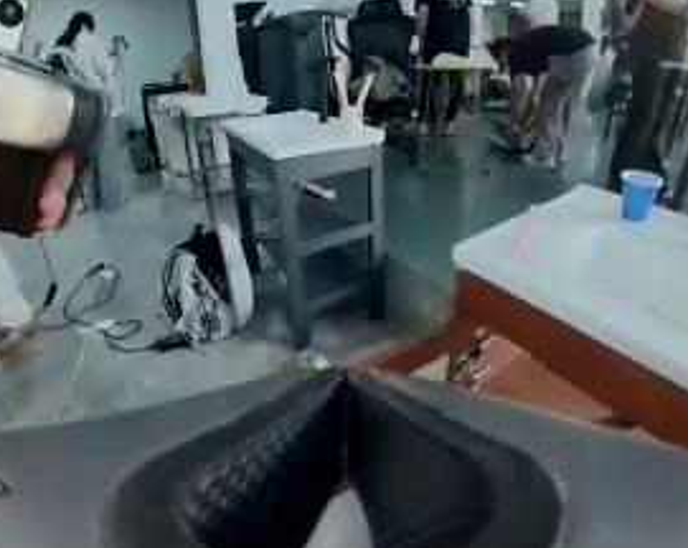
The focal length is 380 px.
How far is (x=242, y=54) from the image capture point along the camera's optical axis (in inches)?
101.26

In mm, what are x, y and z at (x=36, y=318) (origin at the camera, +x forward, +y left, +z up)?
(1615, 1473, -286)

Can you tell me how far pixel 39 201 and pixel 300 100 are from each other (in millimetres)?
2629

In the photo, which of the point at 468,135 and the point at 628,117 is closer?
the point at 628,117

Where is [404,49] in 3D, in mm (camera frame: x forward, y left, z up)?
(2328, -430, 1549)

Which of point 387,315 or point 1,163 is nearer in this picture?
point 1,163

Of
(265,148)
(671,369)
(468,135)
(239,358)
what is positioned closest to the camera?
(671,369)

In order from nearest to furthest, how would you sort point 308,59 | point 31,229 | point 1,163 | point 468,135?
point 1,163, point 31,229, point 308,59, point 468,135

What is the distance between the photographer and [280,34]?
2308 mm

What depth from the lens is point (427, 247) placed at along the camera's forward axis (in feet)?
5.085

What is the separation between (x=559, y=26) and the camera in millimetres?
1795

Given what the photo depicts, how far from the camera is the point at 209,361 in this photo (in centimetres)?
142.8

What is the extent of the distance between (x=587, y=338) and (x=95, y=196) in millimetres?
3314

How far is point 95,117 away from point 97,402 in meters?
1.485

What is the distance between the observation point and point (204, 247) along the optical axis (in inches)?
56.68

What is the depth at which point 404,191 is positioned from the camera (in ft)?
6.800

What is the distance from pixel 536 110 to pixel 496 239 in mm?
2151

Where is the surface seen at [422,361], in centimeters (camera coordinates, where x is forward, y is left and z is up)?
(56.6, -11.4, -13.0)

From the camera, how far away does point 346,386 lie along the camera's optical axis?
0.112 metres

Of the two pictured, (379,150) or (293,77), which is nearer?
(379,150)

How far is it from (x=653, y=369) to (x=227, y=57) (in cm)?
301.4

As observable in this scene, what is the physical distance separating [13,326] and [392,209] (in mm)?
1936

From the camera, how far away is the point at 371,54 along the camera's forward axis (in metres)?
2.397
